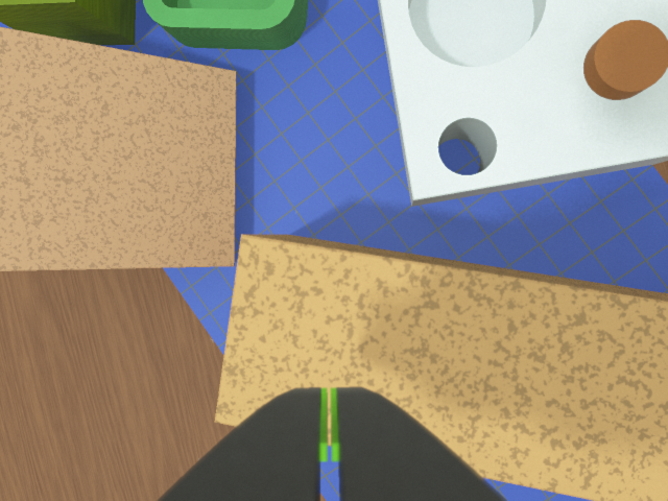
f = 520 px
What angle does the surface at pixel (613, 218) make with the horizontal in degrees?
Approximately 0 deg
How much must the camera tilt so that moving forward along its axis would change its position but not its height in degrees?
Approximately 82 deg
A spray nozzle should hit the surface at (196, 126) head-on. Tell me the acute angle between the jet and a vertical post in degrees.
Approximately 39 deg
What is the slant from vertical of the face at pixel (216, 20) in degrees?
Approximately 90 deg
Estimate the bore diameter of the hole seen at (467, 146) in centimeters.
Approximately 2.2 cm
